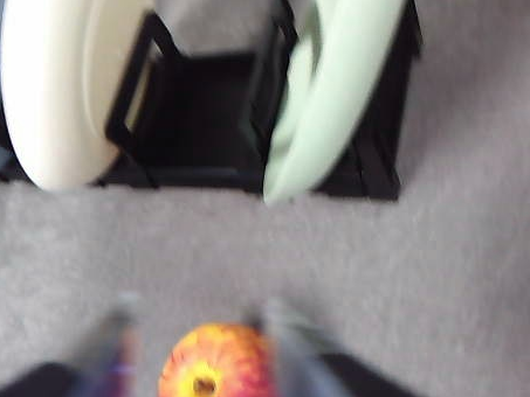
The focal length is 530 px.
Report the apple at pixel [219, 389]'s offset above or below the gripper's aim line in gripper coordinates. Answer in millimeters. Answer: down 103
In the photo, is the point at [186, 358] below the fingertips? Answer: yes
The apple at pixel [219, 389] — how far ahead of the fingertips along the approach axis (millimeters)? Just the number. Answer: 94
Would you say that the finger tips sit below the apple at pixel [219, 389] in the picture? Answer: no
